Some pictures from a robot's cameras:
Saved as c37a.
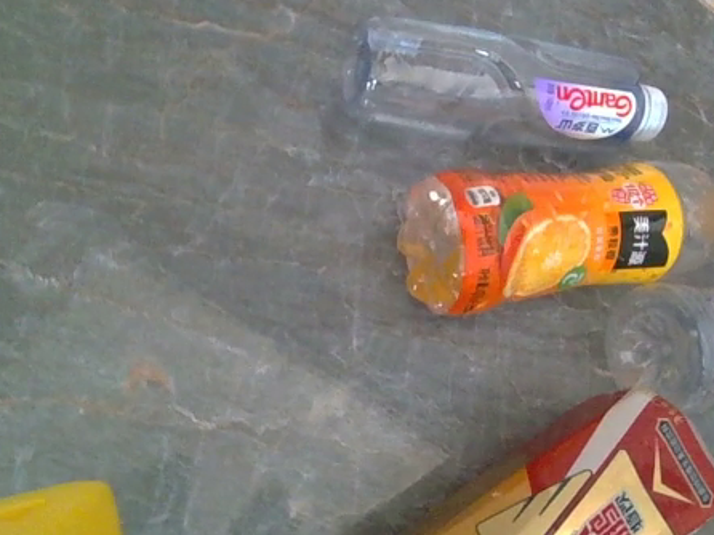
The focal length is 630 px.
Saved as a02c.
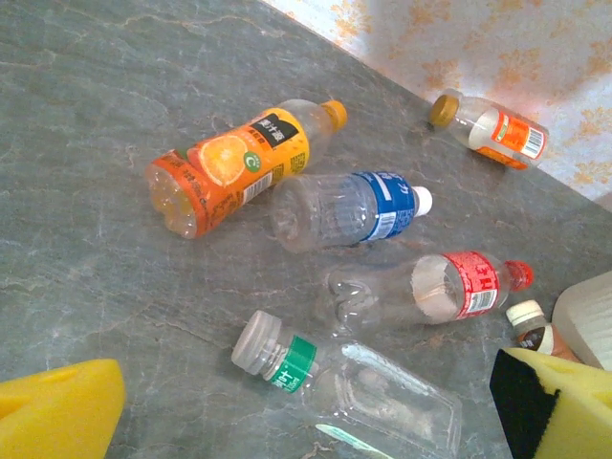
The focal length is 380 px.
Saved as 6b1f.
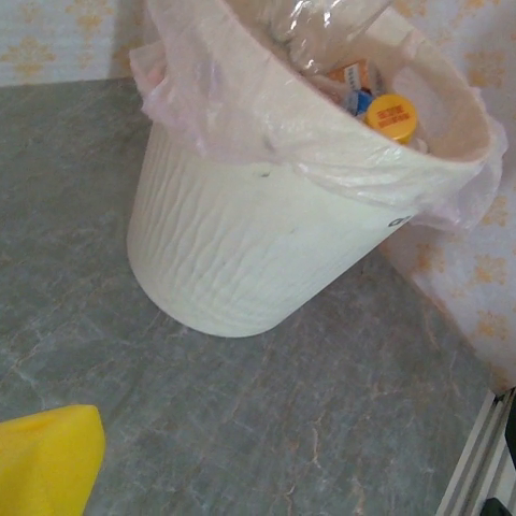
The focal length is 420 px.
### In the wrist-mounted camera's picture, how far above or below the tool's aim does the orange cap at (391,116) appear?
Around 4.0 centimeters up, I think.

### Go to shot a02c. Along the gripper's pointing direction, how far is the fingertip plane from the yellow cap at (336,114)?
The yellow cap at (336,114): 31.3 centimeters.

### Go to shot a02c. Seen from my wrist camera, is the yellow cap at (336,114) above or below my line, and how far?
Roughly 1.4 centimeters up.

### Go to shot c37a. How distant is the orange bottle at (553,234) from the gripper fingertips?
About 19.3 centimeters from the orange bottle at (553,234).

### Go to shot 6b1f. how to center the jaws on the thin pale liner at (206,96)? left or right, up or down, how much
The offset is 5.5 centimeters to the left and 5.1 centimeters up.

